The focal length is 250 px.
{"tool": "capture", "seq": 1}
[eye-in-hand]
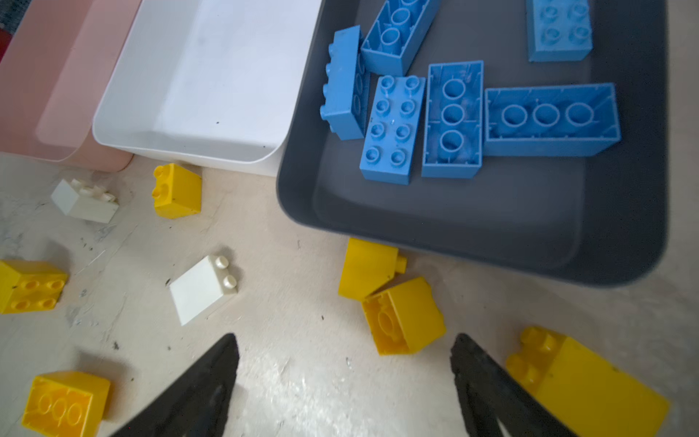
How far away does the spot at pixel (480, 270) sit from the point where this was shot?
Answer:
Close to 0.151 metres.
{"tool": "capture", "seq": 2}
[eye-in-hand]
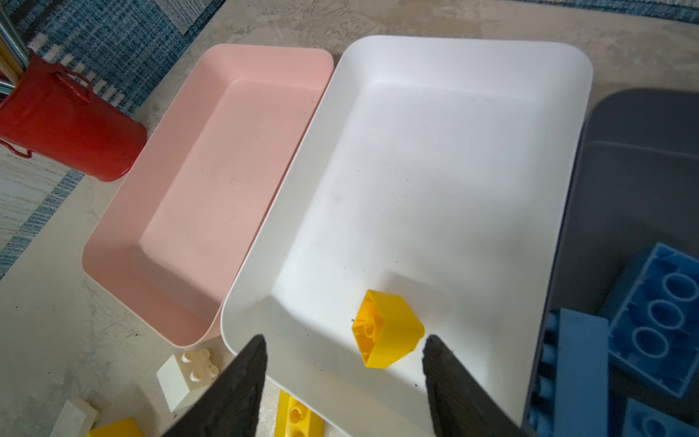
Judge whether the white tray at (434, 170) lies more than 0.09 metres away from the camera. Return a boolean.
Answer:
True
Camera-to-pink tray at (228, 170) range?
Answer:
Approximately 0.276 metres.
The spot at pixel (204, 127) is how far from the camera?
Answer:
Somewhere near 0.312 metres.
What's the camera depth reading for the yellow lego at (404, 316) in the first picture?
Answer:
The yellow lego at (404, 316) in the first picture sits about 0.129 metres away.
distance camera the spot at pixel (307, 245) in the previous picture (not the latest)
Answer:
I'd say 0.182 metres.
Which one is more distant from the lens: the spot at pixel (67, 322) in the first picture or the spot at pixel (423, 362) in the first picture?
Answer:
My answer is the spot at pixel (67, 322) in the first picture.
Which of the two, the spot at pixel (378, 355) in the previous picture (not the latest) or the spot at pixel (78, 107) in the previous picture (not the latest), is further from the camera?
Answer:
The farther one is the spot at pixel (78, 107) in the previous picture (not the latest).
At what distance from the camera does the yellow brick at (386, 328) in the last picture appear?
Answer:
0.148 metres, roughly.
